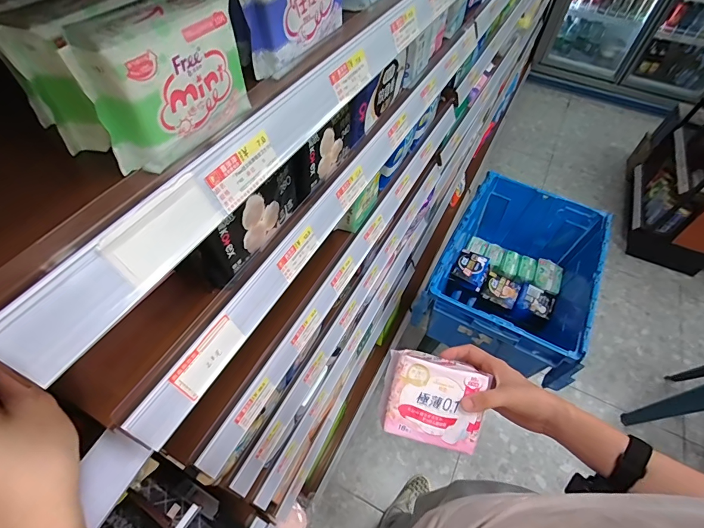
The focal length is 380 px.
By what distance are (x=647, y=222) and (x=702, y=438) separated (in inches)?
38.66

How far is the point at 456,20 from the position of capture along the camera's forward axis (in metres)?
0.713

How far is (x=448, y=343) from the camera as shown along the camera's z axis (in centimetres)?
119.8

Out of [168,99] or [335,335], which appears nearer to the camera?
[168,99]

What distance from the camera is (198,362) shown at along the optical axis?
1.074ft

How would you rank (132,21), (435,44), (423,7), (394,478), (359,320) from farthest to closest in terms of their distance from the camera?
1. (394,478)
2. (359,320)
3. (435,44)
4. (423,7)
5. (132,21)

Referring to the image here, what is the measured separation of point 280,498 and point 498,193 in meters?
1.154

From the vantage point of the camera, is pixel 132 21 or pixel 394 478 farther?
pixel 394 478

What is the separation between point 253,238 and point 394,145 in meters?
0.307

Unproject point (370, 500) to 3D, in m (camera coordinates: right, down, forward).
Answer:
(0.067, 0.859, 1.369)

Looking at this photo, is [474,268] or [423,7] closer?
[423,7]

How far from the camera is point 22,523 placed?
229mm

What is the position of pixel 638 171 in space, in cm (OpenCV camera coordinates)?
(163.5, -52.5, 214.9)

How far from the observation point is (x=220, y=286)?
353mm

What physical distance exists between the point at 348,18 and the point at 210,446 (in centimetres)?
50.1

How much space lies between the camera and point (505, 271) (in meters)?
1.292

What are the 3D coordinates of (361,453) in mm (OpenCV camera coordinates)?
(37, 734, 1457)

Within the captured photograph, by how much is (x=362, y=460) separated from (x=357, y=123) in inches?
53.11

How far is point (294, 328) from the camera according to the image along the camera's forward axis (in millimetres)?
534

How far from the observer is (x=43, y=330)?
186 millimetres

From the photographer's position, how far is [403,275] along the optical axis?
1.355 metres

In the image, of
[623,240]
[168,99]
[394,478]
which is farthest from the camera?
[623,240]

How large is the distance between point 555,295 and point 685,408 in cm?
65.7
